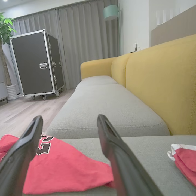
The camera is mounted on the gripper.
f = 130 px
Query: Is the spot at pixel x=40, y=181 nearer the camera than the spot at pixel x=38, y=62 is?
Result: Yes.
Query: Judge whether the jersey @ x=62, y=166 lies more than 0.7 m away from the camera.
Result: No.
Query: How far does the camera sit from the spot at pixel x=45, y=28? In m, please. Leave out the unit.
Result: 3.37
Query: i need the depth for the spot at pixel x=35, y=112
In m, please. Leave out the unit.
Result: 1.91
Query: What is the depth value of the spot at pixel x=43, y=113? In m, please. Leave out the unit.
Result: 1.86
